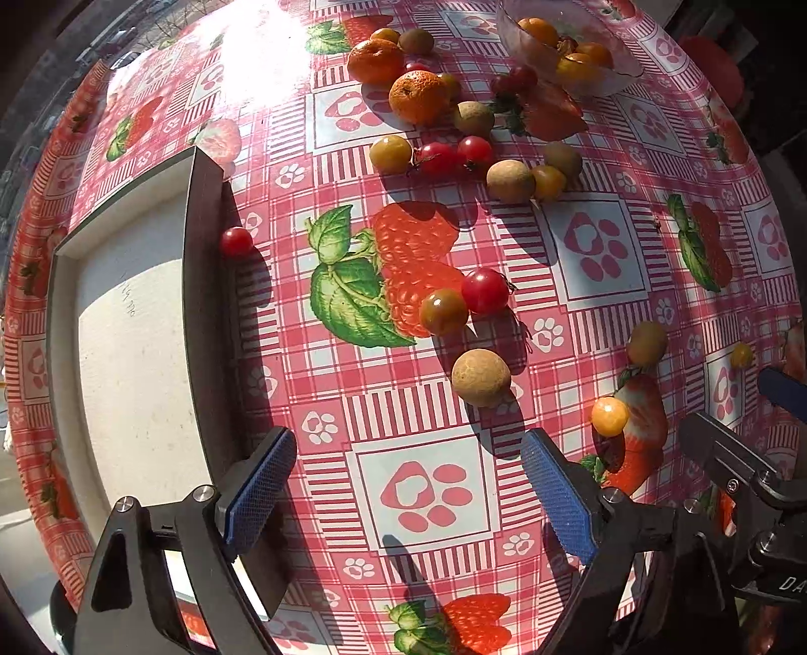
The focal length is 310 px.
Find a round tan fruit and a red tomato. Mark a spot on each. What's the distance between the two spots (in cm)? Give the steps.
Round tan fruit: pixel (480, 374), depth: about 12.8 cm
Red tomato: pixel (236, 240), depth: about 14.1 cm
Offset in the image plane: about 13.8 cm
Depth offset = 14.1 - 12.8 = 1.3 cm
Total distance = sqrt(offset in the image plane^2 + depth offset^2) = sqrt(13.8^2 + 1.3^2) = 13.9 cm
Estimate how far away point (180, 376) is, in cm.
15.1
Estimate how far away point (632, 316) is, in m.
0.15
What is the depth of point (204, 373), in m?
0.13
